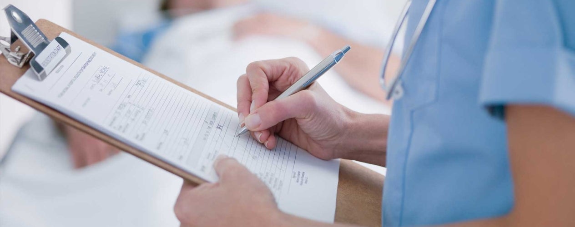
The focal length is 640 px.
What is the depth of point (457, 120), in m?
0.444
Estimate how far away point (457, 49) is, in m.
0.445
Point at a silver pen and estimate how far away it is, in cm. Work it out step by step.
Location: (310, 76)
Endpoints: (235, 135), (350, 47)
Apparent size = sqrt((350 - 235)**2 + (135 - 47)**2) = 145 px
Physical size ~ 12.7 cm
Depth = focal length * physical size / apparent size = 640 * 12.7 / 145 = 56.1 cm
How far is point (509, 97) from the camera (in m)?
0.380
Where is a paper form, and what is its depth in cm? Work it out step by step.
Location: (178, 126)
Endpoints: (28, 71), (334, 195)
Apparent size = sqrt((334 - 28)**2 + (195 - 71)**2) = 330 px
Physical size ~ 26.8 cm
Depth = focal length * physical size / apparent size = 640 * 26.8 / 330 = 52.0 cm
